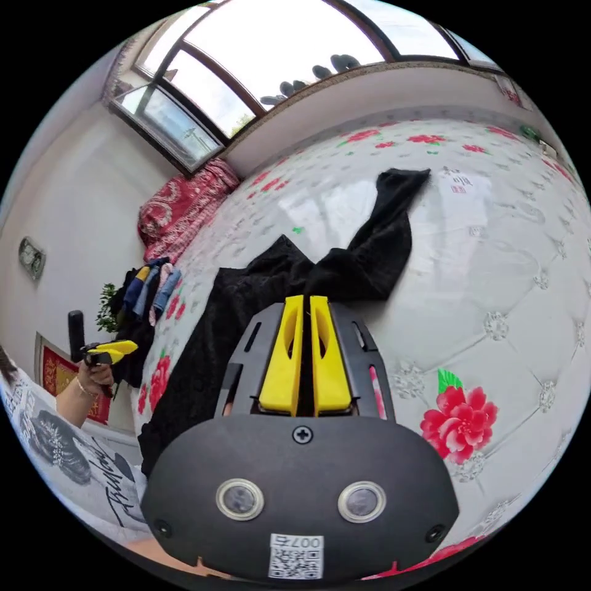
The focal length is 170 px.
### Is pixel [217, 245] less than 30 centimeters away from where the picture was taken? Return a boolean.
false

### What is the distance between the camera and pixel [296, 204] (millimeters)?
Roughly 412 millimeters from the viewpoint.

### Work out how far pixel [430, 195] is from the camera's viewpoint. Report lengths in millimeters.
Roughly 200 millimeters.

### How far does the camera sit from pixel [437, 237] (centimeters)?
About 17 centimeters.

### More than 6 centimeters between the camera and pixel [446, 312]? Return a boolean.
true

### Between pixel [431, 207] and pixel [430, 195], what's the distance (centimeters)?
Straight line: 4 centimeters.

